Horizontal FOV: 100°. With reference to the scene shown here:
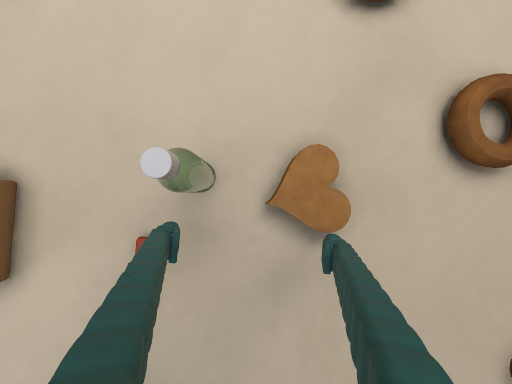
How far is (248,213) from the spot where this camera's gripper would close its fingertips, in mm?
75

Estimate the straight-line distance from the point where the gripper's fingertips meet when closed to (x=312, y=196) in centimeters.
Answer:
11.9

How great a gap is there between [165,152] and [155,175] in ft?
0.07

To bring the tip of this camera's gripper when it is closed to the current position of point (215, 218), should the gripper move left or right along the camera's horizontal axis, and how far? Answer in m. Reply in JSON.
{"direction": "left", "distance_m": 0.062}

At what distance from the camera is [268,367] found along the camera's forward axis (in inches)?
14.16

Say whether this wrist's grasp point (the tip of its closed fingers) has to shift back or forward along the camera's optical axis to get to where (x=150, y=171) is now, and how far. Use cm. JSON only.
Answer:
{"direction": "back", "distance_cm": 10.9}

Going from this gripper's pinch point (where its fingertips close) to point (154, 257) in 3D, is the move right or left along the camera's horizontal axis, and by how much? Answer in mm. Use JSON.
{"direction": "left", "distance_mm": 70}

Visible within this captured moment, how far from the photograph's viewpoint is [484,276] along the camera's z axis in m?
0.37

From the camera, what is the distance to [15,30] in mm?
348

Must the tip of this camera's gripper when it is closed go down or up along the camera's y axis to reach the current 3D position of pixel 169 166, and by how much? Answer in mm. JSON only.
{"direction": "up", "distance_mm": 95}

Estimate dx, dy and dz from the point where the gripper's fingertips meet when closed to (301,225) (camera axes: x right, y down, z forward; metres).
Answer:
(0.083, -0.016, 0.068)

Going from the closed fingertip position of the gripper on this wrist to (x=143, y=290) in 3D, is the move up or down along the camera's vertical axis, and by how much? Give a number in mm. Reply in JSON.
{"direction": "up", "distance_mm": 22}

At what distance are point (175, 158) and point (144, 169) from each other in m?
0.03

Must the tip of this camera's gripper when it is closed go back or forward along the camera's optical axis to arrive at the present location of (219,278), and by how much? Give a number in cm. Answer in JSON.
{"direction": "forward", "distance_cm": 6.3}

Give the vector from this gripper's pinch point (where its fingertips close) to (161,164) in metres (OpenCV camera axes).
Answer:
(-0.076, -0.096, -0.108)

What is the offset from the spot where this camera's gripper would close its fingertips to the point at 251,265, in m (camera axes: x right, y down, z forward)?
(-0.001, 0.051, 0.065)

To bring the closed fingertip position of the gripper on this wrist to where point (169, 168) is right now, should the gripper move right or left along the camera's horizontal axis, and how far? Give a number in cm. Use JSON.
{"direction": "left", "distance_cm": 6.9}

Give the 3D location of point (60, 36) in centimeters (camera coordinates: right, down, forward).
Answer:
(-32.1, -25.5, 35.1)

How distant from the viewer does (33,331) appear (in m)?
0.35

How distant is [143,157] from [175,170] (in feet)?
0.09
